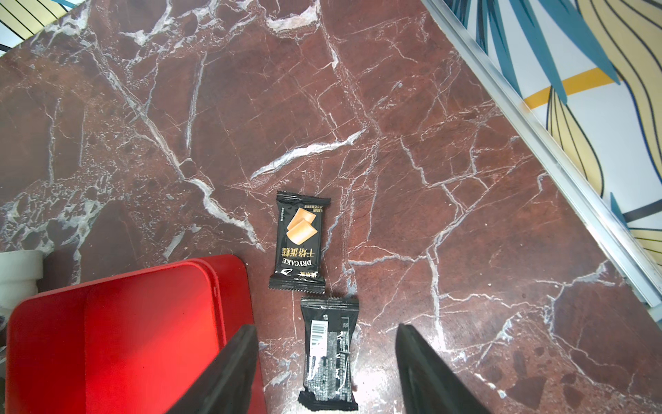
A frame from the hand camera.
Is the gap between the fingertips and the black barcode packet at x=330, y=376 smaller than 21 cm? yes
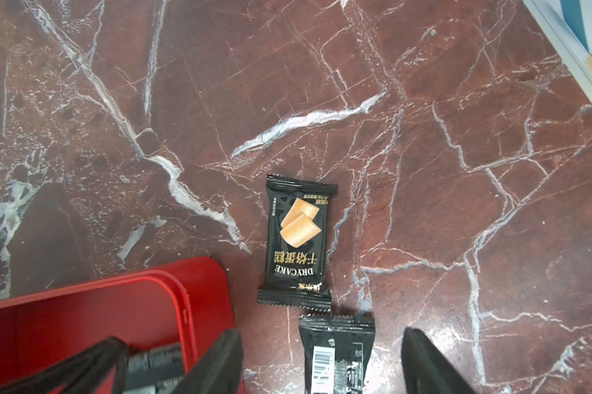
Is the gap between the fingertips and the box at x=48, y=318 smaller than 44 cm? yes
